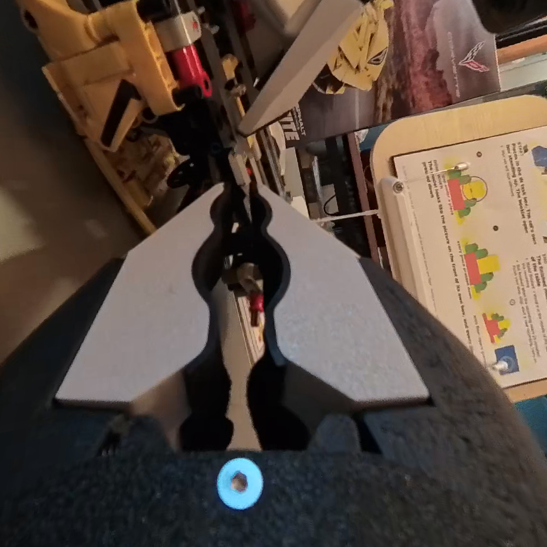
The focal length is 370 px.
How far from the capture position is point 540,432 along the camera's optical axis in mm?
4291

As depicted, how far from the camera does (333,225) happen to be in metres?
2.388

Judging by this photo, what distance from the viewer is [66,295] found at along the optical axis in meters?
0.132

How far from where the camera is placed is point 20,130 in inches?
4.64

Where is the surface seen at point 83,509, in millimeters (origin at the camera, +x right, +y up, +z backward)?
(-24, -29, -50)

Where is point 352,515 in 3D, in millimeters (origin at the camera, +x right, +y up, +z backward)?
(9, -29, -52)

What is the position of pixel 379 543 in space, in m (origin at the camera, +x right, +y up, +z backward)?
(0.012, -0.031, -0.050)

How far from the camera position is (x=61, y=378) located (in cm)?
6.7

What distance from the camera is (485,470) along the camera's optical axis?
0.061 metres

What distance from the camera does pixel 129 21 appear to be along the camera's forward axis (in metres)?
0.085

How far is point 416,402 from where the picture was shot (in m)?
0.069

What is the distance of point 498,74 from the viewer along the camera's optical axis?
408 millimetres

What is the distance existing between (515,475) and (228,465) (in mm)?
42

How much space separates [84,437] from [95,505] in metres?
0.013
